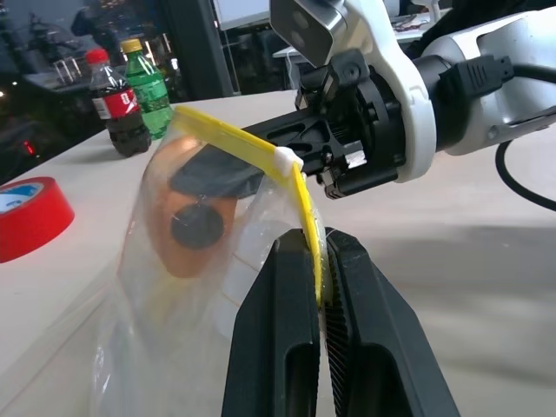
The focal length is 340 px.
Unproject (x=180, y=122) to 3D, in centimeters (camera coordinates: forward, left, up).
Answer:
(14.9, 4.3, 3.9)

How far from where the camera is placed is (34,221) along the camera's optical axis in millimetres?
343

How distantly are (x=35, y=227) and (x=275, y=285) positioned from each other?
1.214 ft

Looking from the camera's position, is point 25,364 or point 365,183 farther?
point 25,364

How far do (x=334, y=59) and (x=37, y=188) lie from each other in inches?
14.83

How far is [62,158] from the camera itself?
1.961 feet

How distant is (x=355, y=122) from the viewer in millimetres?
147

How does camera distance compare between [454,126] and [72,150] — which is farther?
[72,150]

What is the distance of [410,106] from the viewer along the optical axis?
0.136m

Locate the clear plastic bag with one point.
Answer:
(140, 296)

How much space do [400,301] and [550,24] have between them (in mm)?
159

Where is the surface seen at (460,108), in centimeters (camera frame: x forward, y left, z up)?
(14.7, -8.0, 4.6)

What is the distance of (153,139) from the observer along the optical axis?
57.1 cm

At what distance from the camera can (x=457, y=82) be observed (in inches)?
5.61

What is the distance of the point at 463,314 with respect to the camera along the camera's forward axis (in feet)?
0.593

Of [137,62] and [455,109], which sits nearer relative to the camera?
[455,109]

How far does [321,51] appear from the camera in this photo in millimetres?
164

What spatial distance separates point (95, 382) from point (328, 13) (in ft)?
0.743
